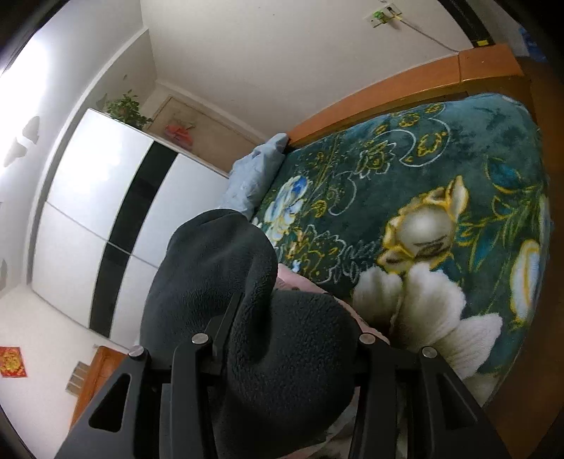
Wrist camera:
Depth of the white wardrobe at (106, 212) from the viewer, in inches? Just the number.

57.5

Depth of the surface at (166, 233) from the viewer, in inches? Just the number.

68.2

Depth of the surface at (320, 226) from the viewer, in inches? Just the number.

13.8

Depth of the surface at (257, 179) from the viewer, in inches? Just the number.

26.5

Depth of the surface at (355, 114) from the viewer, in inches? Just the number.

15.3

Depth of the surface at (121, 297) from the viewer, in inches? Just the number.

63.9

